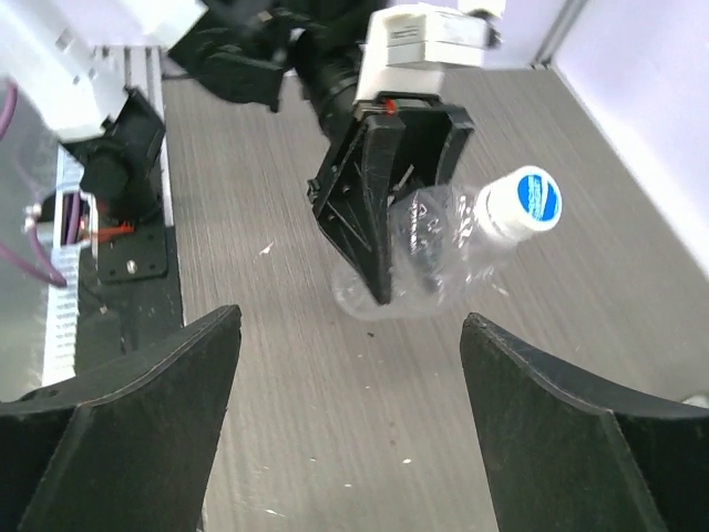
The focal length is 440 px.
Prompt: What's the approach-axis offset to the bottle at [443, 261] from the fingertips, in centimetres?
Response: 7.0 centimetres

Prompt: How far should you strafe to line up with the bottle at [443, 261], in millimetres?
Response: 50 millimetres right

